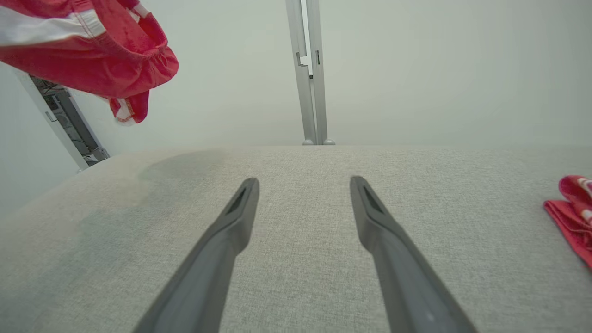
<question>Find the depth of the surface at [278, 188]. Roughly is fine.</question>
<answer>About 31 centimeters.</answer>
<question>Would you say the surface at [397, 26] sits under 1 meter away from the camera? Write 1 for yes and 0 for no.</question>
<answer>1</answer>
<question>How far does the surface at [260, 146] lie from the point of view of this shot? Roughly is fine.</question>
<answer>I'd say 47 centimeters.</answer>
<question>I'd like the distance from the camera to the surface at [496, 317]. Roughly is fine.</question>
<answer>The depth is 15 centimeters.</answer>
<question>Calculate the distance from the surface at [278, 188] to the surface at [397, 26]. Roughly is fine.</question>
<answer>Roughly 51 centimeters in a straight line.</answer>
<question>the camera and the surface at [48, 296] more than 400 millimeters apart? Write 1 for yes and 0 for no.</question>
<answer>0</answer>
